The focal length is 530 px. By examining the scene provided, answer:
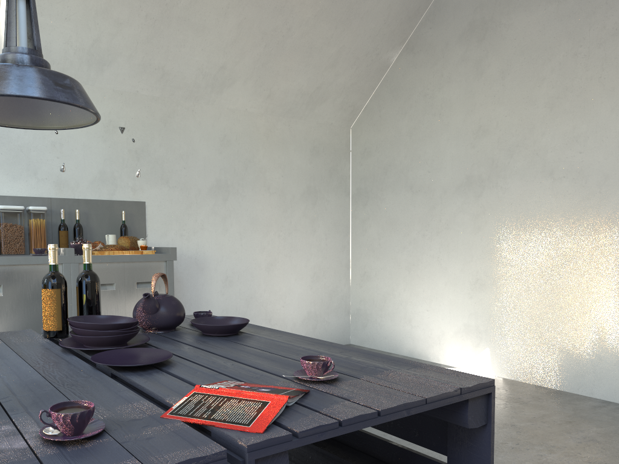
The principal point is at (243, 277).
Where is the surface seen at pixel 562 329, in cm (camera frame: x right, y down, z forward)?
(241, 40, 401)

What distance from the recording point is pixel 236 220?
4.95m

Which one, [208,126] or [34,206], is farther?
[208,126]

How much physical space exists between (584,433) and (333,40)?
3623 millimetres

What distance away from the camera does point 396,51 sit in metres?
5.10

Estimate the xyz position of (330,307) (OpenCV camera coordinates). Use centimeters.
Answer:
(92, 33, 568)

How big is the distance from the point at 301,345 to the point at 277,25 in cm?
345

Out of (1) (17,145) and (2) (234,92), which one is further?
(2) (234,92)

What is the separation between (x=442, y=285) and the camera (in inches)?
192

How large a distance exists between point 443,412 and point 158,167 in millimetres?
3592

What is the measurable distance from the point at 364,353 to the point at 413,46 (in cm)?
429

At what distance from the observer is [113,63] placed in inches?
160

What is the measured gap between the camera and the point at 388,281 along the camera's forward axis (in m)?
5.39

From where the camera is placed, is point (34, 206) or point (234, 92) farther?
point (234, 92)

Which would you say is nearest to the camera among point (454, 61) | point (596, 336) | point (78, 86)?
point (78, 86)

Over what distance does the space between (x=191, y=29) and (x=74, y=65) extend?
940mm

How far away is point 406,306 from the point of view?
17.1 feet

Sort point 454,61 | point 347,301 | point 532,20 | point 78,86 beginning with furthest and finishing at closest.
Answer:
point 347,301
point 454,61
point 532,20
point 78,86

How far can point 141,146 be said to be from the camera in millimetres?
4395

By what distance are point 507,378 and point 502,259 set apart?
0.99m

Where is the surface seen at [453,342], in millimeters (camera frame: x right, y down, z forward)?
(1893, 591, 4794)

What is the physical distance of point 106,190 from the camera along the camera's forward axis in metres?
4.25

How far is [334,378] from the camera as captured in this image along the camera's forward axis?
1327 mm
